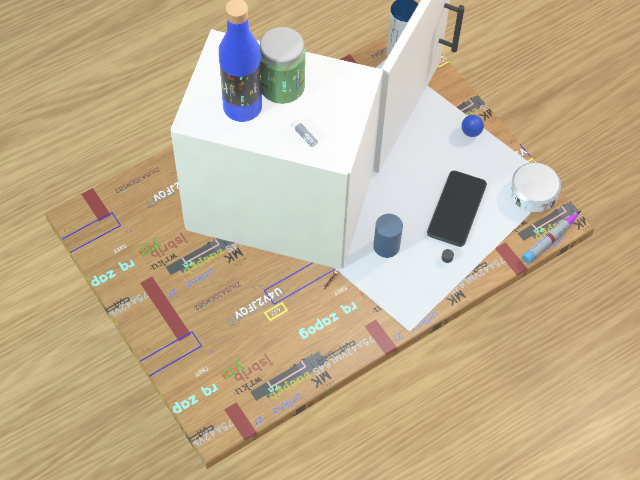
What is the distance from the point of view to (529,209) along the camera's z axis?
224.2 centimetres

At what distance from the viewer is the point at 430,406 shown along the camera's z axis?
2.91 m

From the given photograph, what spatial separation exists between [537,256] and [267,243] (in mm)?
455

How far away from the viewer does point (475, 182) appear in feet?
7.45

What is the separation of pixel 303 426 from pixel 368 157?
3.041 feet

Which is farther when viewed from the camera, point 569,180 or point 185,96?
point 569,180

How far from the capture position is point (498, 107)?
3.31 meters

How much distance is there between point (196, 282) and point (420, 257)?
1.242ft

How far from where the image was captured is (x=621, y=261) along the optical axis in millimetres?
3100

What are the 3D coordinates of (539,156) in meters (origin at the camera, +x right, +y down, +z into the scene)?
(0.545, -0.207, 3.242)

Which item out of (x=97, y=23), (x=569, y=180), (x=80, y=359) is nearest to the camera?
(x=80, y=359)

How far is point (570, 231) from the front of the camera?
2.24 m

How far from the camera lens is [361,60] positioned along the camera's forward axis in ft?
7.90

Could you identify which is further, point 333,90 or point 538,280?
point 538,280

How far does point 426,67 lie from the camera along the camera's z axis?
7.542ft

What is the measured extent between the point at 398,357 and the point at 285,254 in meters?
0.84

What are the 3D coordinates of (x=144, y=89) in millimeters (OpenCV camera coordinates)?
(-446, -383, 3321)

